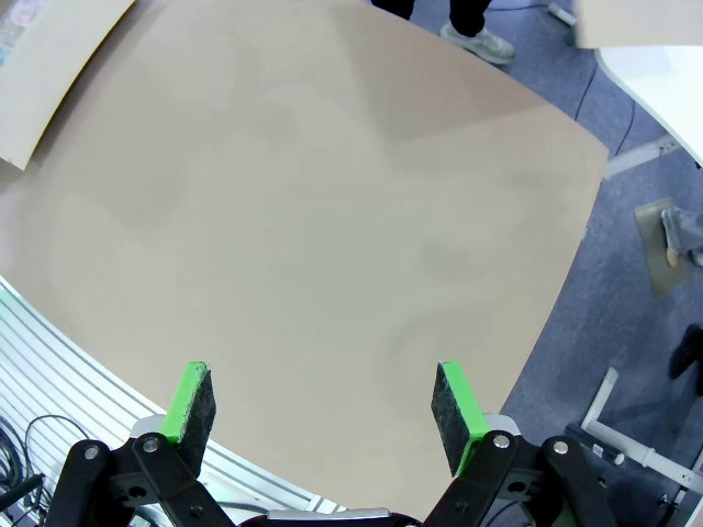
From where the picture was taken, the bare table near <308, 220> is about 0.451 m away.
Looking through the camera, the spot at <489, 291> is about 0.460 m away.
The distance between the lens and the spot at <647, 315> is 1.417 m.
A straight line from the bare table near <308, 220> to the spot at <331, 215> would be 0.027 m long.
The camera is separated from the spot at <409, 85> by 0.464 m.
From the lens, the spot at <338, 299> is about 0.451 m away.
